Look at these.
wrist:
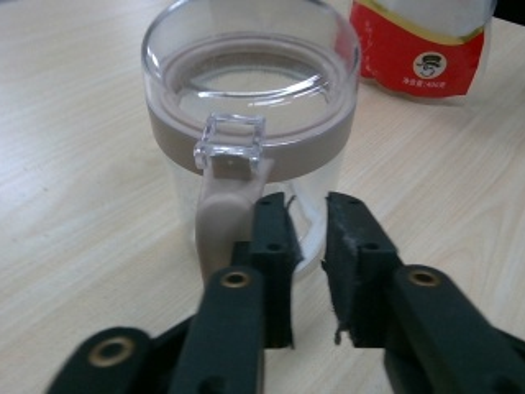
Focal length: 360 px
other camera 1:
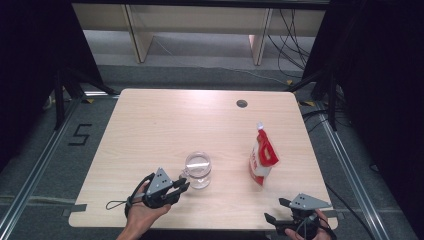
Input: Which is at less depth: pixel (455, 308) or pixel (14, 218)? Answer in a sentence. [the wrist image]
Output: Pixel (455, 308) is the nearer one.
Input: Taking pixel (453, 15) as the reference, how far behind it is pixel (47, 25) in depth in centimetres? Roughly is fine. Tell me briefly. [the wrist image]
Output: 17 centimetres behind.
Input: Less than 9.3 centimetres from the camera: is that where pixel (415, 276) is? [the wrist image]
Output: yes
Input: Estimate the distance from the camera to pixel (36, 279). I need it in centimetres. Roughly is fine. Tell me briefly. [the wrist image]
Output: Estimated at 18 centimetres.
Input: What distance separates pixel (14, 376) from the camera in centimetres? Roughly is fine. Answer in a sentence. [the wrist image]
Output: Pixel (14, 376) sits about 15 centimetres away.
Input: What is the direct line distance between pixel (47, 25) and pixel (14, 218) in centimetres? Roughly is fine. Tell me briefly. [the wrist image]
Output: Around 29 centimetres.
